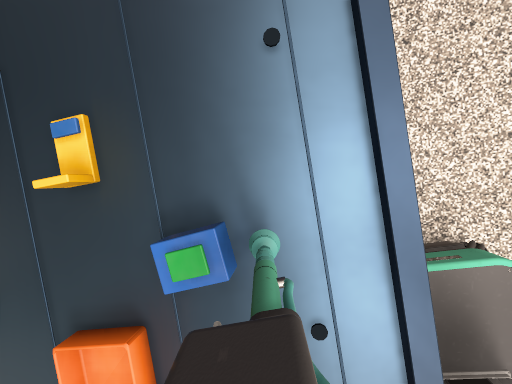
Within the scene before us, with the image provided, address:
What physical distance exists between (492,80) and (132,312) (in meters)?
1.44

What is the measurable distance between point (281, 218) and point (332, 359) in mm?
182

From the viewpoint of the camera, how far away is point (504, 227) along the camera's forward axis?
921mm

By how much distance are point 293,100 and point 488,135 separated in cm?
115.1

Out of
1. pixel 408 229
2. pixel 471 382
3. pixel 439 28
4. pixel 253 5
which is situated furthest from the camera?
pixel 439 28

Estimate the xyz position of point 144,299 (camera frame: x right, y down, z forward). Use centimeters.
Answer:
(-15.2, 14.6, 29.4)

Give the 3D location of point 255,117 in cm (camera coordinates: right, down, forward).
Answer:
(-0.1, -8.9, 25.9)

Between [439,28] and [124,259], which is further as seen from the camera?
[439,28]

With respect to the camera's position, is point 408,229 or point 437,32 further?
point 437,32

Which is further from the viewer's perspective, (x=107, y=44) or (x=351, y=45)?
(x=107, y=44)

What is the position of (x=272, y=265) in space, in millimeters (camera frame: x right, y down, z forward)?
(12, 56, 164)

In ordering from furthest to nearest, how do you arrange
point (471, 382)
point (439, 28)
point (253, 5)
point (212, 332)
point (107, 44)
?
point (439, 28) → point (471, 382) → point (107, 44) → point (253, 5) → point (212, 332)

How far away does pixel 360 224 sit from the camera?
0.25 metres

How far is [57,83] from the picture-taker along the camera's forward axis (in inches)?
11.60

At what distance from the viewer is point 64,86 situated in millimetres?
293

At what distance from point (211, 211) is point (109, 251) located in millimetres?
158

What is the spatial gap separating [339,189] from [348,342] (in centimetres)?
18.3

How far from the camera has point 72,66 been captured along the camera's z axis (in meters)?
0.29

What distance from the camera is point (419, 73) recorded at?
93.4 cm

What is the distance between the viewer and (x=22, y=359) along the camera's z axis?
0.33 m

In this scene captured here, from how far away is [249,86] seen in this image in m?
0.26

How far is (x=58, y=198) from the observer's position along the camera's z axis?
11.99 inches

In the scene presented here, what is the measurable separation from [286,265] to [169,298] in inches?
6.43
